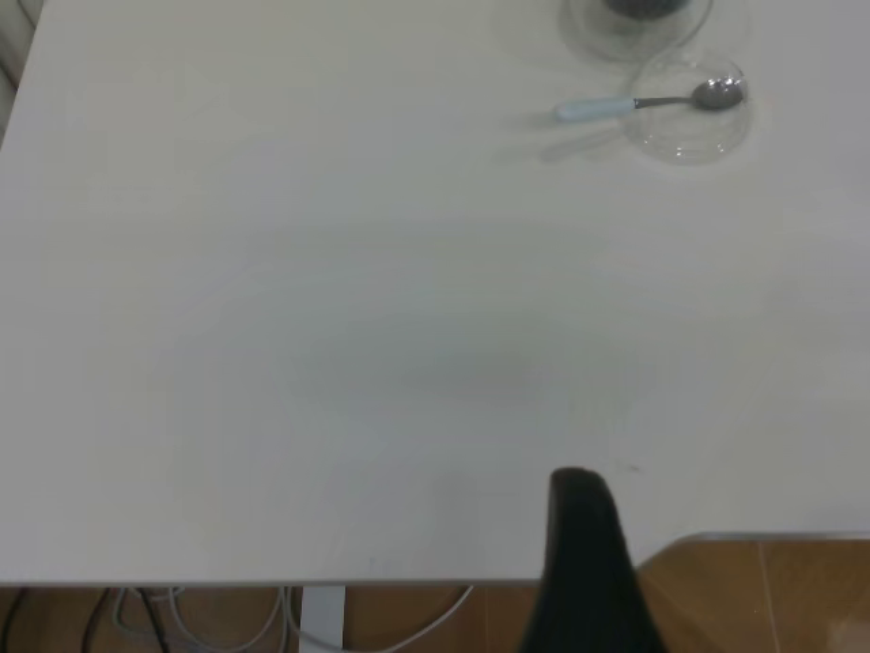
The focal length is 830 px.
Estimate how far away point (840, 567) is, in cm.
110.6
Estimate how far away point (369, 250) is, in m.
0.53
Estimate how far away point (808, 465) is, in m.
0.46
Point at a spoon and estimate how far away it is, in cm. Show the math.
Position in the image: (723, 94)
Edges: (558, 120), (744, 90)
Apparent span = √((744 - 558)² + (120 - 90)²) = 188 px
True span ≈ 12.9 cm
Distance = focal length × true span / apparent span = 830 × 12.9 / 188 = 57.0 cm
